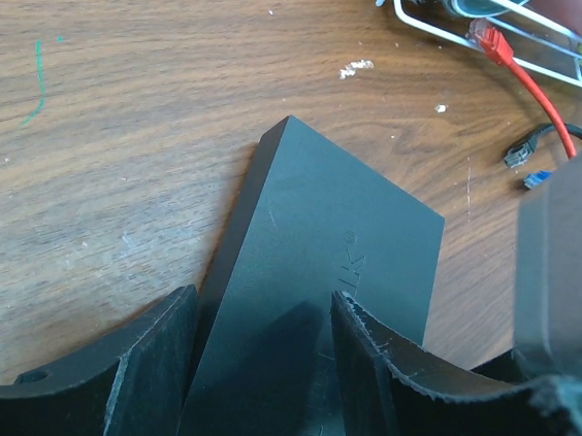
- If I'm looking through this camera, how far away is the point at 105,258? Roughly is fine.
- 6 inches
- If I'm looking through this camera, how far away is the point at 387,23? Roughly is fine.
- 10 inches
- If I'm looking through this camera, how far away is the point at 149,136? Roughly is fine.
- 7 inches
- If I'm looking through this camera, how far away is the point at 302,38? Roughly is fine.
- 9 inches
- If I'm looking through this camera, how far away is the point at 390,169? Roughly is fine.
- 9 inches
- If I'm looking through this camera, how far away is the point at 198,208? Roughly is fine.
- 7 inches
